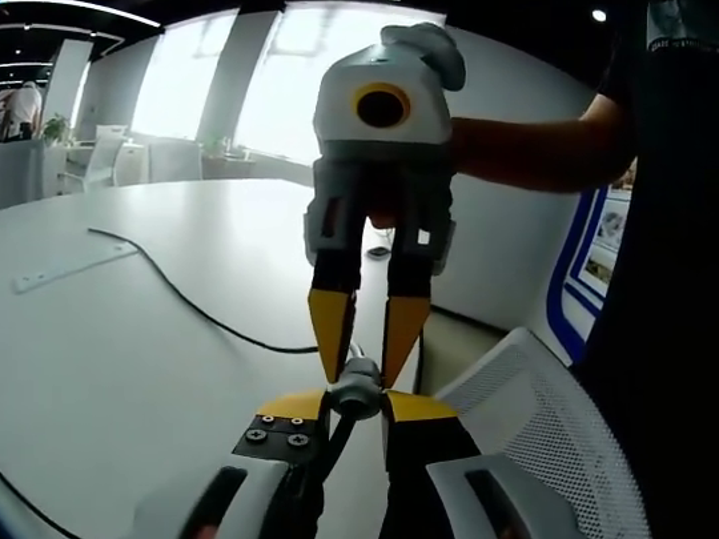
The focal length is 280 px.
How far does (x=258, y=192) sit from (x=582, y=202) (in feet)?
6.92

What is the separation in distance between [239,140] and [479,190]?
254.2 cm

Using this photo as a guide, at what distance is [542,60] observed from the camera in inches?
62.12

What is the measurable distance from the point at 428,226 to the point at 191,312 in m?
0.37

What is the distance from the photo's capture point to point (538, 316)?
201.3 cm

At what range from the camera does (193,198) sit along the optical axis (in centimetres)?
92.0

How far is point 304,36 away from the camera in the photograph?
2.22 m

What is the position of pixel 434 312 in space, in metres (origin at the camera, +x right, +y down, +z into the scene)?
(0.718, 0.407, 2.608)

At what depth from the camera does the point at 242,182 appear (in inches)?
59.44

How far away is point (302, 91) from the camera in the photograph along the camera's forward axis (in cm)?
239.7

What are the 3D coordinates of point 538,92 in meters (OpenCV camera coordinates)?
(1.541, -1.502, 1.689)

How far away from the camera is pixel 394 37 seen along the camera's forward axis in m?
0.12

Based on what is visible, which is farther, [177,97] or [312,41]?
[177,97]

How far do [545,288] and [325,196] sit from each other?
257.1 centimetres

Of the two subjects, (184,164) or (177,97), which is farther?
(177,97)

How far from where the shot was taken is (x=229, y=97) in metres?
2.58

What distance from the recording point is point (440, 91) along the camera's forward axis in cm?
11.9

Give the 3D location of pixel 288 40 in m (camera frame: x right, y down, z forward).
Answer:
(-0.777, -2.528, 2.278)

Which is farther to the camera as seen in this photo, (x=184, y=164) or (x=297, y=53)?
(x=297, y=53)

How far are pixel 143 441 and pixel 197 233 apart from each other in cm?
57.5

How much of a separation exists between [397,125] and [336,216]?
6.0 cm

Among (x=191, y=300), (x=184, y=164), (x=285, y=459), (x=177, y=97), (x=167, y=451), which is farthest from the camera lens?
(x=177, y=97)

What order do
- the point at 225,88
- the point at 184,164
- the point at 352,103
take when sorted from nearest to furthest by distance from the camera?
the point at 352,103, the point at 184,164, the point at 225,88
